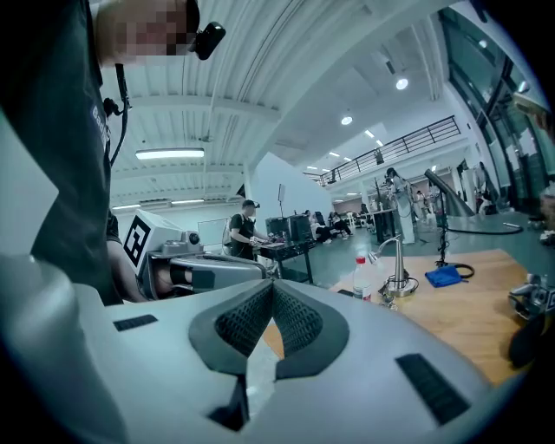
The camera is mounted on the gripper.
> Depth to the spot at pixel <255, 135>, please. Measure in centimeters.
232.3 cm
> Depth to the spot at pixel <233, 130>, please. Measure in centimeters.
204.1 cm
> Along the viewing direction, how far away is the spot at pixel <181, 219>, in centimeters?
415.6 cm
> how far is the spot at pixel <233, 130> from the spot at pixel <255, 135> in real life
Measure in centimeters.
45.6 cm
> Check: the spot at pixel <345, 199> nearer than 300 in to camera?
Yes
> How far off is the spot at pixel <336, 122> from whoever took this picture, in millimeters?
3635 mm
